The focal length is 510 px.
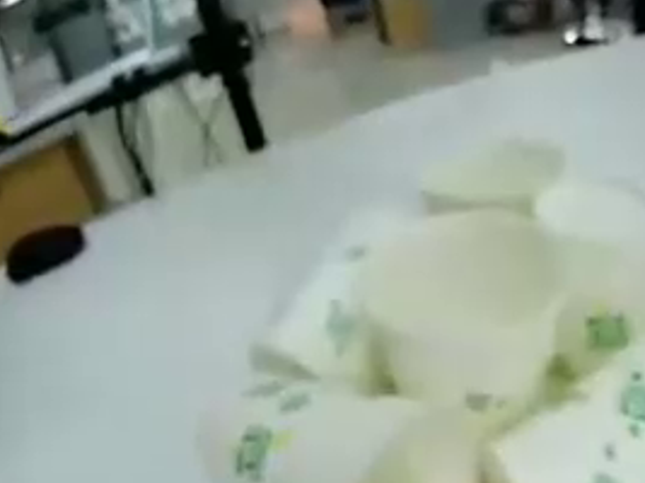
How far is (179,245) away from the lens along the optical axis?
0.444 meters

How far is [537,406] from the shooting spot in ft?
0.520

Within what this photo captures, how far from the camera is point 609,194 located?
0.184 meters

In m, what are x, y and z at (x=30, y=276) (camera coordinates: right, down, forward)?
(-0.303, 0.032, 0.471)

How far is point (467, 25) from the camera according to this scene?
15.078 feet

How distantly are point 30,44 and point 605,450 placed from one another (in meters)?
6.681

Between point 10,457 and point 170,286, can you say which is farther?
point 170,286

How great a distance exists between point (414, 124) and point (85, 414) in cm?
46.4

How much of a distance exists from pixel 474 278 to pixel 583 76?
2.039 feet

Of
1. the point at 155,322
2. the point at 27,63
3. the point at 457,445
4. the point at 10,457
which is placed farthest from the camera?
the point at 27,63

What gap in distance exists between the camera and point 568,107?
20.73 inches

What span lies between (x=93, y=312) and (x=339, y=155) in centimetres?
29.9

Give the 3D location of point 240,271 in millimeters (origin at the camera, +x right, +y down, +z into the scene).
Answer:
(-60, 22, 373)

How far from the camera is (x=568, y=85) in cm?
60.7

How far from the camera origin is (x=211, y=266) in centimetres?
38.9

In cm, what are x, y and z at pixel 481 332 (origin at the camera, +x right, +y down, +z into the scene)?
(4.8, 2.6, 14.6)

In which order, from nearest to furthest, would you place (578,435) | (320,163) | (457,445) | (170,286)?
(578,435) < (457,445) < (170,286) < (320,163)

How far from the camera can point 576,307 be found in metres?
0.157

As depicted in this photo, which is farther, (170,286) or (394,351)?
(170,286)

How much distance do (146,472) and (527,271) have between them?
0.634ft

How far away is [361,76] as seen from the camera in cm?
441.1

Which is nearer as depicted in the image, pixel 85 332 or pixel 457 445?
pixel 457 445

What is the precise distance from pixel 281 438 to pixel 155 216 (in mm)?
423
